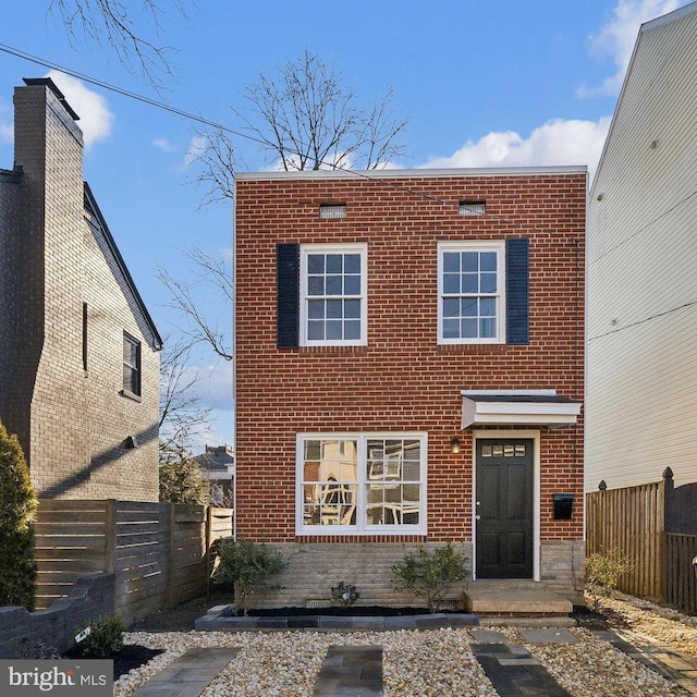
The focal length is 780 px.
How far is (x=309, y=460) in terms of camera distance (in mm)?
11148

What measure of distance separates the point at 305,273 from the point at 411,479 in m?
3.32

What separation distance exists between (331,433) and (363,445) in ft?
1.57

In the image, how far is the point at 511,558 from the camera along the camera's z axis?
434 inches

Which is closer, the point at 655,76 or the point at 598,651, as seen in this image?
the point at 598,651

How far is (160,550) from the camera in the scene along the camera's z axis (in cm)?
1134

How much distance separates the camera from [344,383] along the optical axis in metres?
11.1

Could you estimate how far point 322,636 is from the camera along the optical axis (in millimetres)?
9320

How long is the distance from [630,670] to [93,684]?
519cm

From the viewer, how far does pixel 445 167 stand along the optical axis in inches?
441

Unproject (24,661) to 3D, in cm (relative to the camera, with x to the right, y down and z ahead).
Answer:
(-290, 280, 699)

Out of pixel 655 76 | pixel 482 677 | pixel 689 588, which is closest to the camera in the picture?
pixel 482 677

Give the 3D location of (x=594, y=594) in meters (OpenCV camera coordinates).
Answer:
(3.41, 3.41, 10.83)

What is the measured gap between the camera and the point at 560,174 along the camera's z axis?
36.9 ft

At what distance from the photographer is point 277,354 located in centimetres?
1119

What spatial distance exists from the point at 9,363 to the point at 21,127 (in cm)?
359

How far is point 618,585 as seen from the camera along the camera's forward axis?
13.6 meters

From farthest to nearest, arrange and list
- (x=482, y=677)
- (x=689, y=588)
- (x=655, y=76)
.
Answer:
(x=655, y=76), (x=689, y=588), (x=482, y=677)

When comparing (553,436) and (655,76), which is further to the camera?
(655,76)

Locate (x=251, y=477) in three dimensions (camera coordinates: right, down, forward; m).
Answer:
(-1.38, 1.83, 11.07)

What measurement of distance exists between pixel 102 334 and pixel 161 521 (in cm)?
443

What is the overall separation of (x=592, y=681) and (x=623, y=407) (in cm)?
1208

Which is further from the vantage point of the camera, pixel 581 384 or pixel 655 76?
pixel 655 76
